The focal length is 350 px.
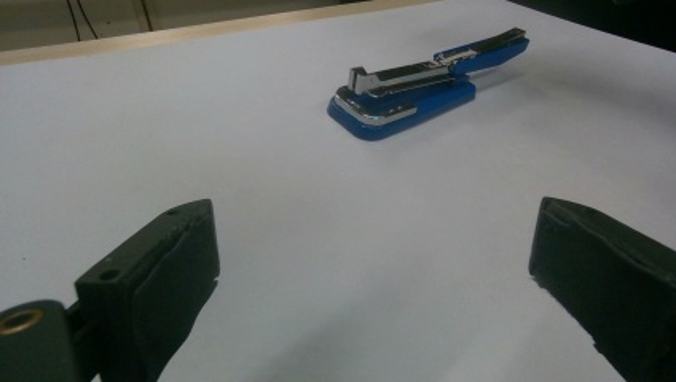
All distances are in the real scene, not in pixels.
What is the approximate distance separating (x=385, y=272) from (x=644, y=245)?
0.382 ft

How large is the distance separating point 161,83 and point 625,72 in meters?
0.484

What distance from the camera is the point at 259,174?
21.9 centimetres

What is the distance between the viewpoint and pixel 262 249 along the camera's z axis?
0.178m

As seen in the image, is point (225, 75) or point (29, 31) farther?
point (29, 31)

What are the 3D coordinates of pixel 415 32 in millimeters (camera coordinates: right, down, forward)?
(94, -194, 421)

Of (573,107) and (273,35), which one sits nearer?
(573,107)

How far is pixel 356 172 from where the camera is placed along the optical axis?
8.92 inches

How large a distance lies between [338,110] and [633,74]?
1.175ft

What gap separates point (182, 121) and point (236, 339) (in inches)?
6.78

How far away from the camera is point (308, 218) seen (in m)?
0.195

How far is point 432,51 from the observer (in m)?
0.381

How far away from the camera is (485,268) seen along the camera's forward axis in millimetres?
180

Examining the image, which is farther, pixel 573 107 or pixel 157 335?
pixel 573 107

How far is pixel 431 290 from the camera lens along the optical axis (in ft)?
0.551

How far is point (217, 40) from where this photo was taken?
0.361 meters

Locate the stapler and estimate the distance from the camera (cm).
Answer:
(423, 83), 27.3 cm

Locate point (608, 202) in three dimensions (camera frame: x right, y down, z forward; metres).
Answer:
(0.177, 0.008, 0.226)
